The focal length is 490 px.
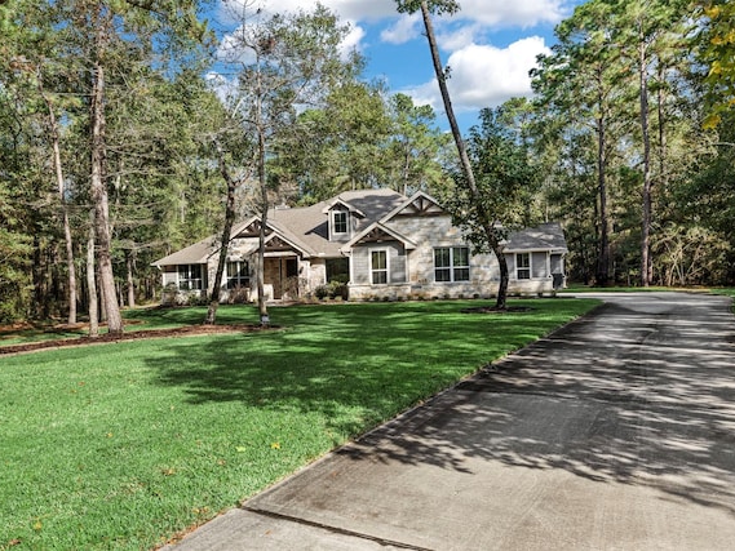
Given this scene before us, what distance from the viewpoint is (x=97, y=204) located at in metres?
15.4

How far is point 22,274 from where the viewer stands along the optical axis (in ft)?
77.8

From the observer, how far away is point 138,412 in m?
5.95

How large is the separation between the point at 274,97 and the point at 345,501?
50.9 feet

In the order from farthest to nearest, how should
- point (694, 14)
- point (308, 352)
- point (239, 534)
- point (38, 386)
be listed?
point (308, 352) > point (38, 386) > point (694, 14) > point (239, 534)

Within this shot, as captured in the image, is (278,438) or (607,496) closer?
(607,496)

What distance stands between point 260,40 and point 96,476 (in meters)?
15.3

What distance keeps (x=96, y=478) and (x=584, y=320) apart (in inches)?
545

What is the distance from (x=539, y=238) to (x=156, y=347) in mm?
21148

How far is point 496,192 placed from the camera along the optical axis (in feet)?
59.0

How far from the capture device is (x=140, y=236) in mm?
32724

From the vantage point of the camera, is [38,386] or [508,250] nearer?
[38,386]

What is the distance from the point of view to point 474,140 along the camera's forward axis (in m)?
18.8

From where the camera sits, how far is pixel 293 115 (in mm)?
16962

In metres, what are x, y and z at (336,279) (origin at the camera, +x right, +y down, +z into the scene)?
(-1.86, 0.23, 29.36)

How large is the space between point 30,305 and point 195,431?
26.7 meters

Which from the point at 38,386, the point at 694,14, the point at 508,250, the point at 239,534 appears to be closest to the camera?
the point at 239,534

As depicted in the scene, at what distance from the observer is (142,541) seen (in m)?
3.04

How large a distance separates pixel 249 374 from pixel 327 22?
12.7 m

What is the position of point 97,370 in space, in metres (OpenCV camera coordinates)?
(-5.02, 1.78, 9.02)

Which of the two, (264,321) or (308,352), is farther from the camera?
(264,321)

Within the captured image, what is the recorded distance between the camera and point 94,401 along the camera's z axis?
260 inches

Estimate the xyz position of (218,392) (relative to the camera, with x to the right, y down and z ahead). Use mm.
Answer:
(-2103, 1662, 6907)
